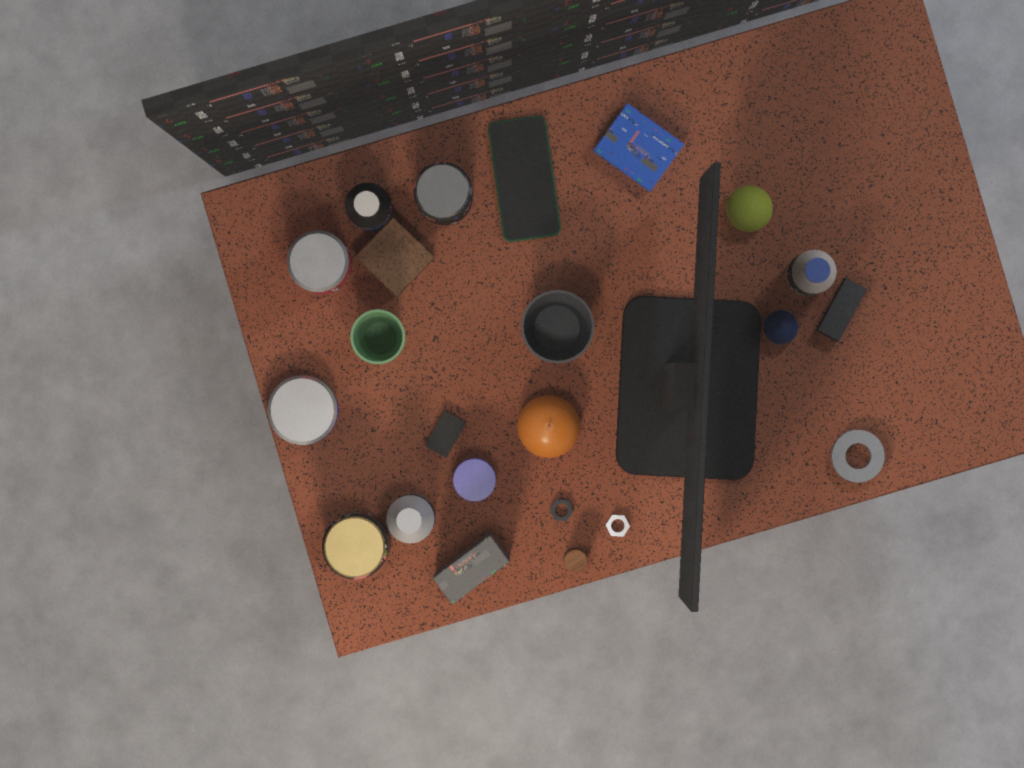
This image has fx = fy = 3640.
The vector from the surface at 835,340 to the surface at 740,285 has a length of 0.4 feet.
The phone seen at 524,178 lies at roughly 14.6 feet from the camera.
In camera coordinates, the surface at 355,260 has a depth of 14.7 feet.
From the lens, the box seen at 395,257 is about 14.5 feet away.
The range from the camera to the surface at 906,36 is 14.7 feet.
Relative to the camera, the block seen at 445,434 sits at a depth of 14.6 feet.
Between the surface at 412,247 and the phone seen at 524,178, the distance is 0.5 feet.
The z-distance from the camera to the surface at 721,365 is 14.6 feet.
